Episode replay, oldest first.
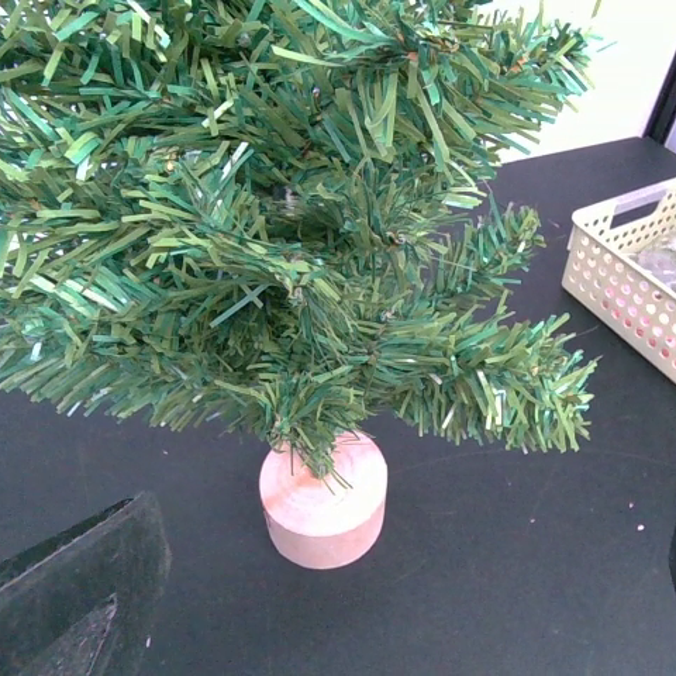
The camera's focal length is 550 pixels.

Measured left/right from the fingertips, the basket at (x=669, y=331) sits 0.214 m to the right.
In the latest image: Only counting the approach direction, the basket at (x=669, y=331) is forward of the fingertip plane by 0.368 m.
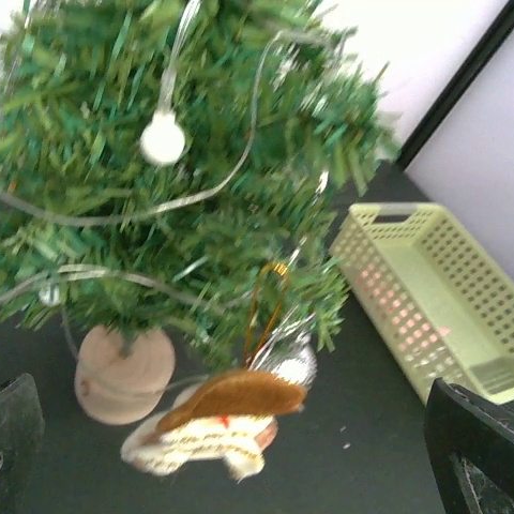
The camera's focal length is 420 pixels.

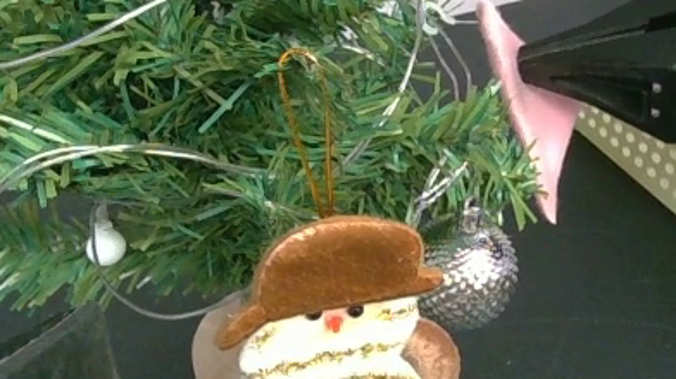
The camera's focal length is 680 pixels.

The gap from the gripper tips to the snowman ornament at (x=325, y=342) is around 0.107 m.
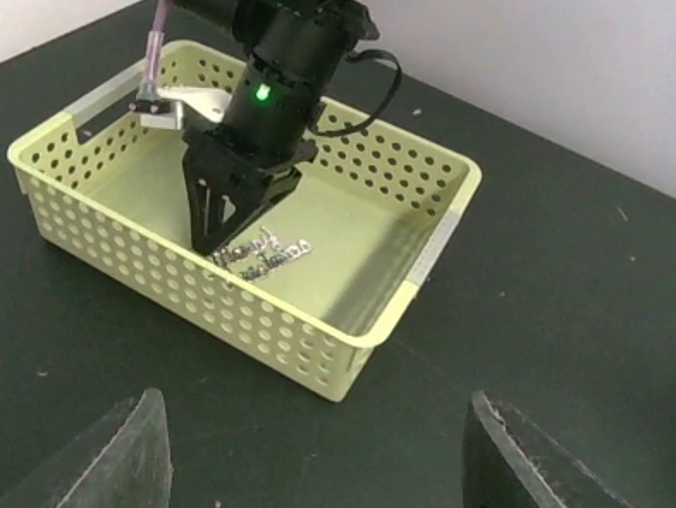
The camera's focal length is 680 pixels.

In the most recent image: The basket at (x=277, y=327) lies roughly 0.329 m from the fingertips.
